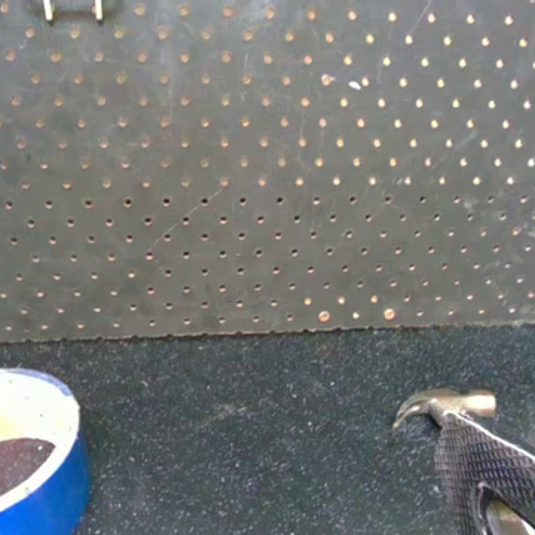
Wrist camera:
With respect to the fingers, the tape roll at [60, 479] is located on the left.
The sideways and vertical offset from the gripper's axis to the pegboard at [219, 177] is 0.3 cm to the left and 2.8 cm down.
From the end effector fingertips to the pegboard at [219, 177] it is 25.6 cm.
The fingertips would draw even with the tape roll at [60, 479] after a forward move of 7.2 cm.
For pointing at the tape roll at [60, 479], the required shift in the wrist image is down.
